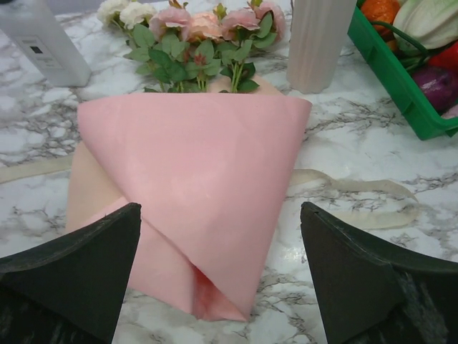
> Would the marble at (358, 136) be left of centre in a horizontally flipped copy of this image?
Yes.
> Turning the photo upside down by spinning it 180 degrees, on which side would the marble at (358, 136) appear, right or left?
Left.
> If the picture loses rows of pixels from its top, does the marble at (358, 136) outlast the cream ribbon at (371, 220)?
No.
